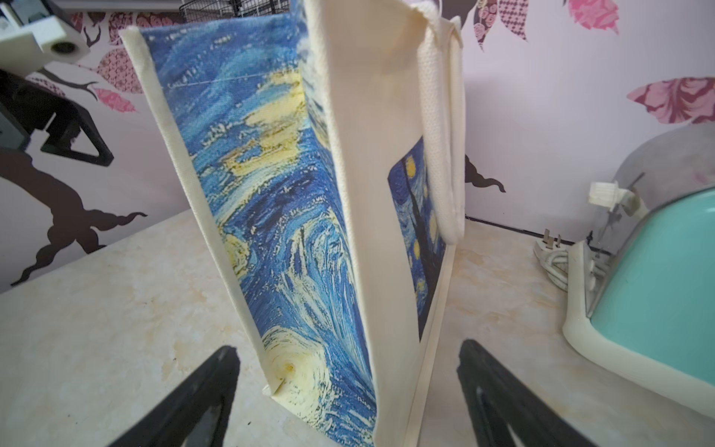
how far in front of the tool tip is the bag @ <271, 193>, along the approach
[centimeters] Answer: 9.7 cm
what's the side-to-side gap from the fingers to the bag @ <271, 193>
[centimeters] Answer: left by 5.5 cm
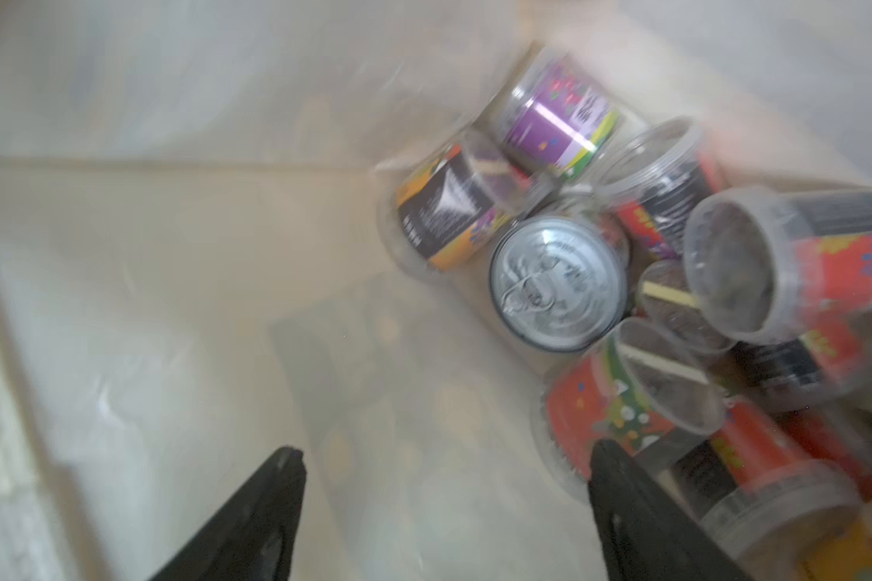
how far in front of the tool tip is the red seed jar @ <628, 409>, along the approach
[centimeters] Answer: 6.3 cm
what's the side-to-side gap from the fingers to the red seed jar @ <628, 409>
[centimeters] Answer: right by 7.8 cm
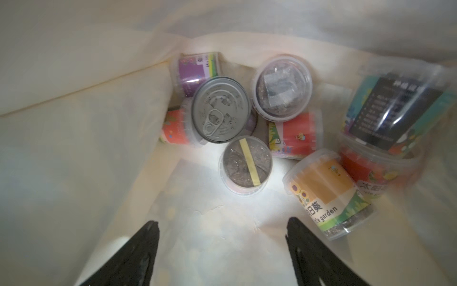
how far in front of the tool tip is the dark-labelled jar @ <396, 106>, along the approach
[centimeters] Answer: 6.1 cm
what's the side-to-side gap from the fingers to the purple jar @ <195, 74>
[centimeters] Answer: left by 4.2 cm
